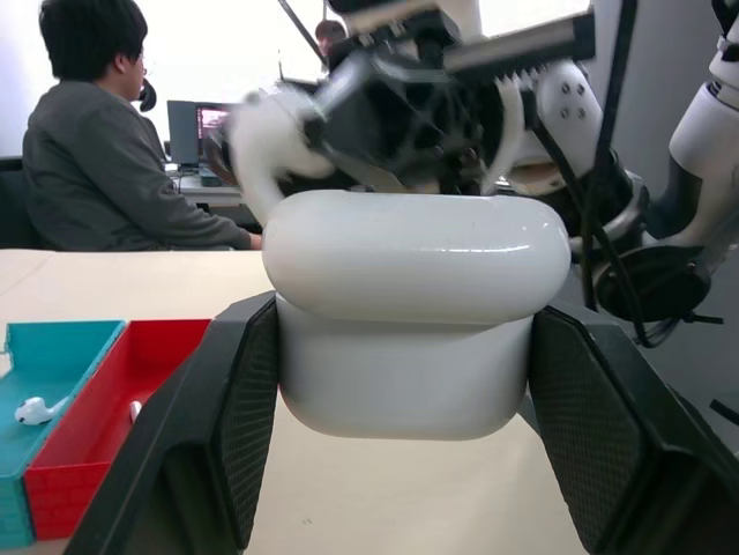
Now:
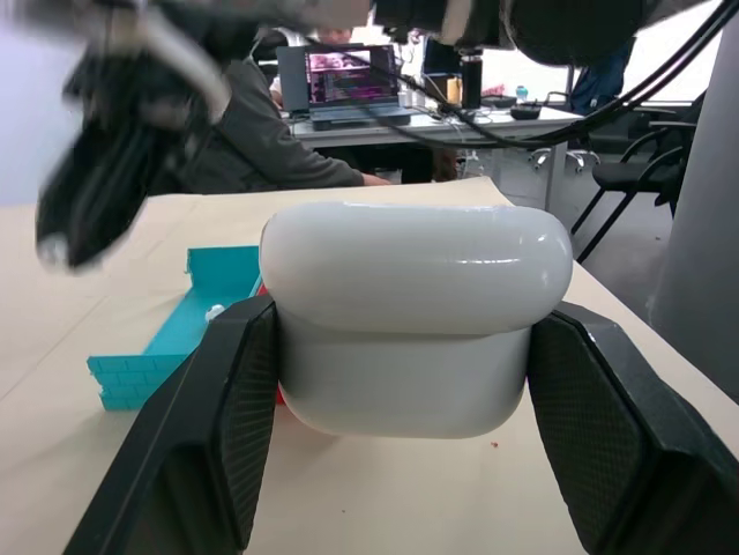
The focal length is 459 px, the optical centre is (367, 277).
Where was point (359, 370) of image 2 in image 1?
moved
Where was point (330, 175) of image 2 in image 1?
[216, 232]
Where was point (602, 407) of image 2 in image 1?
on the gripper
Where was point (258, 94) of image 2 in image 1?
[139, 144]
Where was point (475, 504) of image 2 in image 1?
out of view
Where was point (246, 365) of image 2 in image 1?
on the gripper
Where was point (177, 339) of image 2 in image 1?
out of view
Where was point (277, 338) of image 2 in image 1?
on the gripper
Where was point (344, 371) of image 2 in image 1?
moved
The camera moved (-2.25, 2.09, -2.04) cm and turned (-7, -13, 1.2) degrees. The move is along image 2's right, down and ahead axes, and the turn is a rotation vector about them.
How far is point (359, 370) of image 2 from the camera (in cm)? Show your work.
Match in image 1: it moved, so can't triangulate
Depth ≈ 8.5 cm
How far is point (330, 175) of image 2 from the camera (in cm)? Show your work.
Match in image 1: (216, 232)
Lens distortion: small
Without the rotation = (216, 232) rotated by (7, 13, -1.2) degrees = (322, 180)
Shift in x = 322 - 330 = -8 px, too small to triangulate
Depth ≈ 110.9 cm
